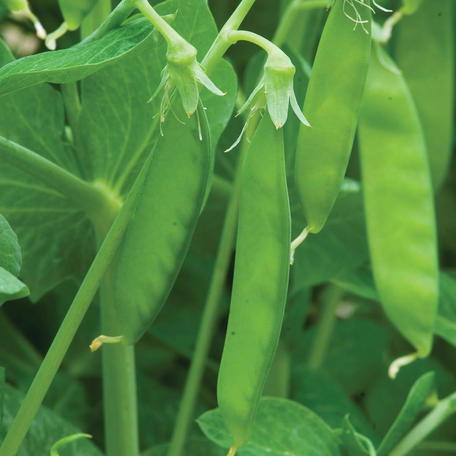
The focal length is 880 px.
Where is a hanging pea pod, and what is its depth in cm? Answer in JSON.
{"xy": [399, 207], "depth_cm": 23.3}
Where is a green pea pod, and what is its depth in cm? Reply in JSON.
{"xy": [255, 280], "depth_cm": 17.9}
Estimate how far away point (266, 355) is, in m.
0.179
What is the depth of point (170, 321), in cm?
29.4
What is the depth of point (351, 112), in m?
0.180
